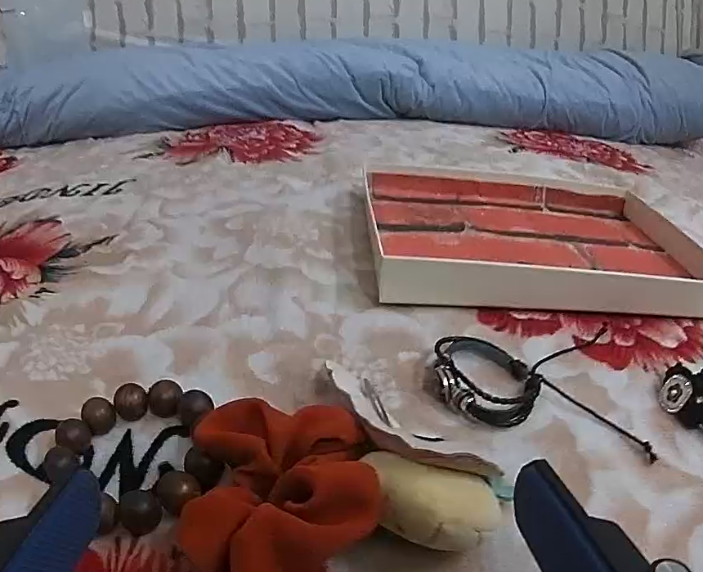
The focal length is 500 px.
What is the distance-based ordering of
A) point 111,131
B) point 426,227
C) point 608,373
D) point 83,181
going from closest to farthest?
point 608,373, point 426,227, point 83,181, point 111,131

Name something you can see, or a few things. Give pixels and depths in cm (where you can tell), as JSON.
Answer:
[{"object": "floral blanket", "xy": [60, 313], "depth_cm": 31.9}, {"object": "black cord bracelet", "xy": [485, 379]}, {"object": "rolled blue quilt", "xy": [371, 88], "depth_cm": 88.6}, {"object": "wooden bead bracelet", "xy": [134, 436]}, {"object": "cream hair clip", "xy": [436, 510], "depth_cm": 16.2}, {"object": "shallow white tray", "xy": [551, 297], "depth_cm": 34.2}]

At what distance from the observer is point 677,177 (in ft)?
2.47

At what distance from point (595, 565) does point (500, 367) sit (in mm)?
226

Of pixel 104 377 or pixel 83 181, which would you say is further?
pixel 83 181

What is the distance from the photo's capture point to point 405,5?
1193 millimetres

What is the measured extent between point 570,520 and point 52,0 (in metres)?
1.51

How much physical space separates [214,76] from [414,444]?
2.795ft

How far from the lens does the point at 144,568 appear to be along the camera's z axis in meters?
0.16

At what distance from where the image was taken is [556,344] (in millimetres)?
318

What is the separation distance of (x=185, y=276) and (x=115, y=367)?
0.11 meters

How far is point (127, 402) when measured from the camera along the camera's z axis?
23.7cm

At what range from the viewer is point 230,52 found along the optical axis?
90.4 centimetres

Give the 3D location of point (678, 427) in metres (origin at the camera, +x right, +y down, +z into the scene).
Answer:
(0.195, 0.078, 0.244)

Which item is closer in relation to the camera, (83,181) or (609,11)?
(83,181)

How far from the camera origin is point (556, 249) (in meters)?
0.44

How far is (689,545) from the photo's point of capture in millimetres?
173

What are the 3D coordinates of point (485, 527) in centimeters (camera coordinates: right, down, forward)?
(5.1, 8.6, 16.5)
